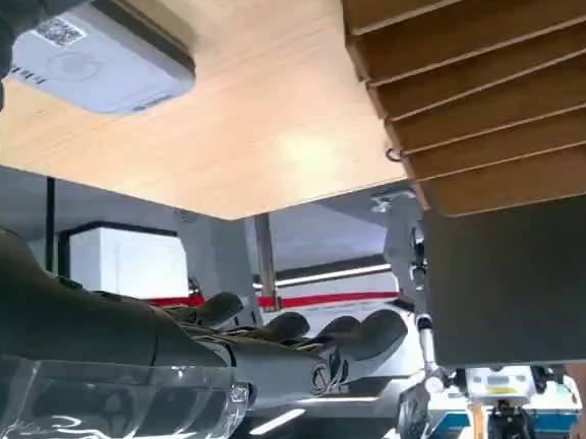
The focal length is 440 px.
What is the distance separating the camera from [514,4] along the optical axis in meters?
0.182

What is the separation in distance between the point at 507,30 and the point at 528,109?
53mm

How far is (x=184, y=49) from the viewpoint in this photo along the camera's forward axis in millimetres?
282

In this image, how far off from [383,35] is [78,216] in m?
3.470

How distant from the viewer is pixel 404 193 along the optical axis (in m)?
3.649

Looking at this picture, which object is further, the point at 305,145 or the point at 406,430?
the point at 406,430

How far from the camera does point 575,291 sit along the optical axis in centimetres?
31.5

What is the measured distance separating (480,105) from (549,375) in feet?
7.054

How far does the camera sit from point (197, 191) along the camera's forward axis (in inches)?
24.67

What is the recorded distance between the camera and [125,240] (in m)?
3.578

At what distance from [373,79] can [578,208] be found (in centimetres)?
22.4

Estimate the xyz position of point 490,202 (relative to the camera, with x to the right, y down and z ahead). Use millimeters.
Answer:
(122, -10, 271)

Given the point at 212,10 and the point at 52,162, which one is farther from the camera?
the point at 52,162

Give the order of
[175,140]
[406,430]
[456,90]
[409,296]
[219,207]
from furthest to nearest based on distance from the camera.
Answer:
[406,430], [409,296], [219,207], [175,140], [456,90]

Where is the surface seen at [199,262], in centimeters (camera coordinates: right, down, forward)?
(-33.8, 15.7, 160.2)

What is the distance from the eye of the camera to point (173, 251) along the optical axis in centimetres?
395.3

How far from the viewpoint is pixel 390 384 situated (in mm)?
6607

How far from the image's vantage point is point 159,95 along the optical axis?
0.306 metres

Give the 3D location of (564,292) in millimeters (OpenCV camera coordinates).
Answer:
(198, 53, 319)

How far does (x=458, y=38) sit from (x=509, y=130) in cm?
7.7

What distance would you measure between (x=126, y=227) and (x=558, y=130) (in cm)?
369.0

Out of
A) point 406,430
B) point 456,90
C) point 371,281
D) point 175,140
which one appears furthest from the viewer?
point 371,281

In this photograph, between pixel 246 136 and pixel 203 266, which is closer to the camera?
pixel 246 136
